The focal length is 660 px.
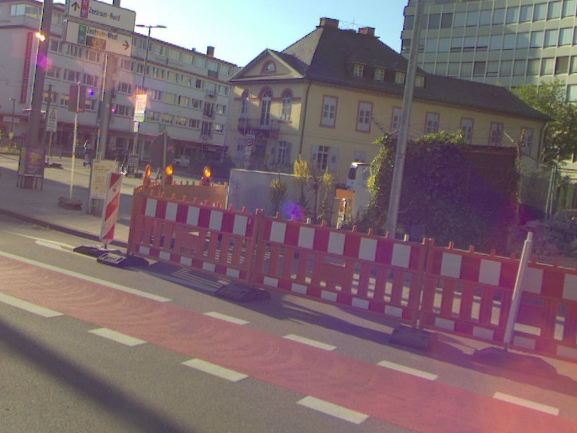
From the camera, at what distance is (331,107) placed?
5707 cm

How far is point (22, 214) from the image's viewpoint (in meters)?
13.4

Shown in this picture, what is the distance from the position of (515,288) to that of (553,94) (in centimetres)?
6845

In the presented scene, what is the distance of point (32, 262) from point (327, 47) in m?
54.4

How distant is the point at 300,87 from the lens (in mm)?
56002

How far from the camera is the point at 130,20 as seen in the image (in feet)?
48.2

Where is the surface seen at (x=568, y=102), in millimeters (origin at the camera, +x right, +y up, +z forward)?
(31406, 12692, 80228)

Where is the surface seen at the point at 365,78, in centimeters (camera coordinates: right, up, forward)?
(669, 1177, 5948)

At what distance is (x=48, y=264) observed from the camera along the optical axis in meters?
8.68

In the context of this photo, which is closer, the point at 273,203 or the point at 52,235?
the point at 52,235

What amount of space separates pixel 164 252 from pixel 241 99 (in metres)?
51.7

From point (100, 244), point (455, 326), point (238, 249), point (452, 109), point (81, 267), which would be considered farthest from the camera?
point (452, 109)

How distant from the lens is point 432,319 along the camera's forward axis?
785 centimetres

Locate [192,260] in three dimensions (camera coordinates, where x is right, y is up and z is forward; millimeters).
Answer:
(-1370, -608, 9252)

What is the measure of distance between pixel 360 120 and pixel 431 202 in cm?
4567

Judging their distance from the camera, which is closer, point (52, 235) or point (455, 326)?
point (455, 326)

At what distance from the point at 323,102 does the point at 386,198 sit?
4370 centimetres

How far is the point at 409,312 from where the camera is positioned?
26.1 ft

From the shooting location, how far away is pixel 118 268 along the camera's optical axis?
930 cm

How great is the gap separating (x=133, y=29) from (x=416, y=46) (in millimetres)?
6854

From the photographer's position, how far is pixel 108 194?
31.9 ft

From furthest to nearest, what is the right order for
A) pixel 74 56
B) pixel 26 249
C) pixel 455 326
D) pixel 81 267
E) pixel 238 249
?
pixel 74 56 → pixel 238 249 → pixel 26 249 → pixel 81 267 → pixel 455 326
